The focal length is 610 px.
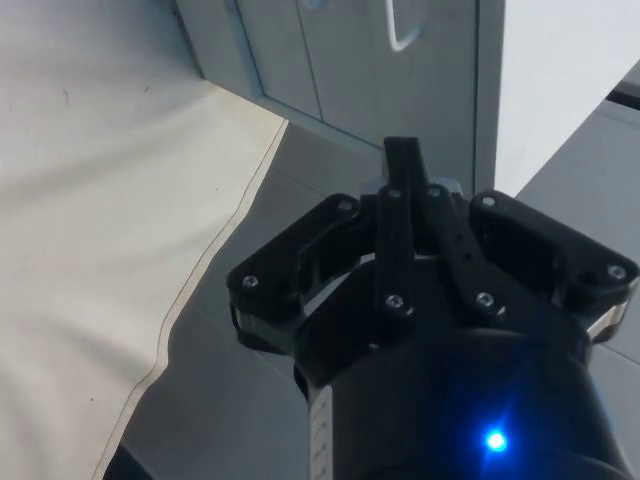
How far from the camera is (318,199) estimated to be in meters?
1.404

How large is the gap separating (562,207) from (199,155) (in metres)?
0.891

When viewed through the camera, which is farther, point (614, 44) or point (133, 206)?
point (133, 206)

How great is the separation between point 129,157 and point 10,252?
13.9cm

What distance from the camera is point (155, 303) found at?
71.8cm

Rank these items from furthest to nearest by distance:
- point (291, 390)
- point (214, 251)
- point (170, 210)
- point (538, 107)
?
point (291, 390), point (214, 251), point (170, 210), point (538, 107)

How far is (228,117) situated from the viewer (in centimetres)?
67.2

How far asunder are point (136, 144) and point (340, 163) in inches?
32.62

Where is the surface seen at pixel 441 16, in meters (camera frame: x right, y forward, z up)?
(0.067, 0.346, 0.132)

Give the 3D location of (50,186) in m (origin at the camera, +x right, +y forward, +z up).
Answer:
(-0.246, 0.554, 0.058)

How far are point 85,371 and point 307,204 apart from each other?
0.806 meters

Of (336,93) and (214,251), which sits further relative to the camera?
(214,251)

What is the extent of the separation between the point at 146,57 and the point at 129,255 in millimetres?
210

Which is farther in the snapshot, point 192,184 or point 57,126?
point 192,184

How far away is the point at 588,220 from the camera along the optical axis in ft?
4.110

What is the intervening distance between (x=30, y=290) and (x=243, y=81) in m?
0.285

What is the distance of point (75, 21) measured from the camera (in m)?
0.505

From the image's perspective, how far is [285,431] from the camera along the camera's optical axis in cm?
132.1

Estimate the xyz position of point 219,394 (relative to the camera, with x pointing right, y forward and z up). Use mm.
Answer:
(-242, 1434, -339)

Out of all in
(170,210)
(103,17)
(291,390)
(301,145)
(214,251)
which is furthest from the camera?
(301,145)

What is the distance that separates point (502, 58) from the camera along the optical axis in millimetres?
340

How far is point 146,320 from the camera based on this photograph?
2.352ft

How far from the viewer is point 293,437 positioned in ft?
4.292
